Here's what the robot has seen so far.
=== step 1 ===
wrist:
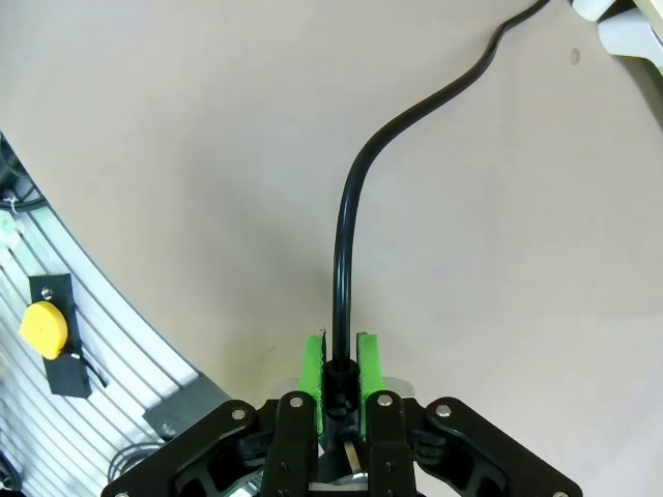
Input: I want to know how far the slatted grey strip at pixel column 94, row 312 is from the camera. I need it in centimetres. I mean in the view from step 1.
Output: around 35.6 cm
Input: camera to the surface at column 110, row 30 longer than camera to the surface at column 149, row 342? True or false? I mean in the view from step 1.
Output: false
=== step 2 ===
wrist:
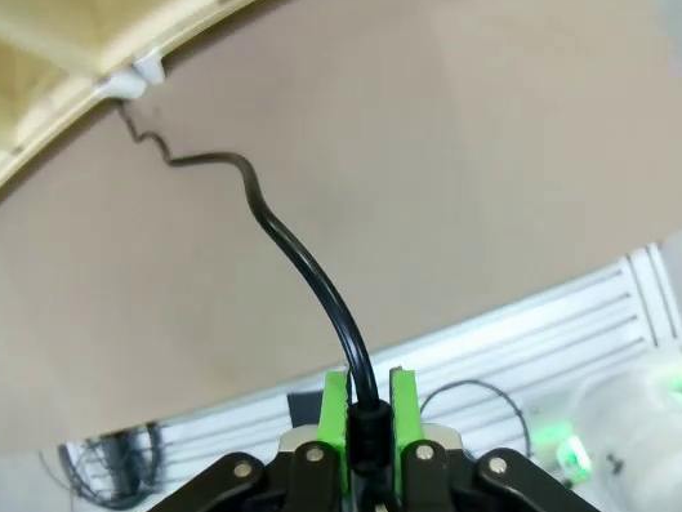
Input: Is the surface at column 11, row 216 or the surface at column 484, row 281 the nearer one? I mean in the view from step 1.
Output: the surface at column 484, row 281
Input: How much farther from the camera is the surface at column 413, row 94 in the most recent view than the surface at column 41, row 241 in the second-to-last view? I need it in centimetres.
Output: 11.2 cm
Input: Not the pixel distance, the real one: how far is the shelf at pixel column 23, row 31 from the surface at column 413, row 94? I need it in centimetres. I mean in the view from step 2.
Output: around 42.1 cm
